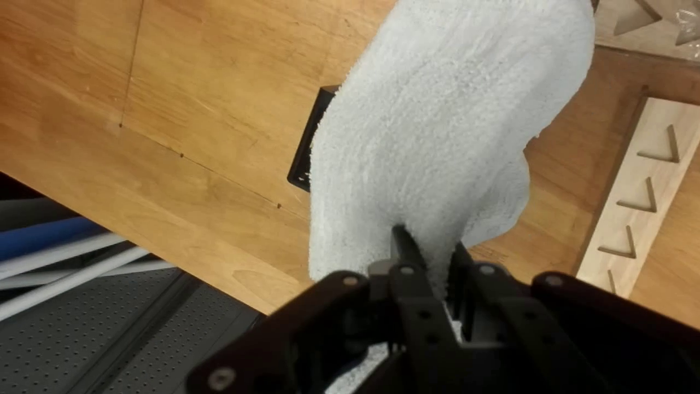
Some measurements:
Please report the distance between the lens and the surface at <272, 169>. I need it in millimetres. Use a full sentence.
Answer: The distance from the camera to the surface at <272, 169> is 462 millimetres.
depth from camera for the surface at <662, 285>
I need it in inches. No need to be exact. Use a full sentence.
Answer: The surface at <662, 285> lies at roughly 16 inches from the camera.
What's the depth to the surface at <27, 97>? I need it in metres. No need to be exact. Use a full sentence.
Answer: From the viewpoint of this photo, the surface at <27, 97> is 0.51 metres away.
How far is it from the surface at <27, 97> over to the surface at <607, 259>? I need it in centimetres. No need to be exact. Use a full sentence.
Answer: As the crow flies, the surface at <27, 97> to the surface at <607, 259> is 70 centimetres.
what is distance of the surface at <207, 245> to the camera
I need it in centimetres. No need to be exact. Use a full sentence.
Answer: In camera coordinates, the surface at <207, 245> has a depth of 51 centimetres.
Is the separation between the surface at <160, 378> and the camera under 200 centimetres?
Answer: yes
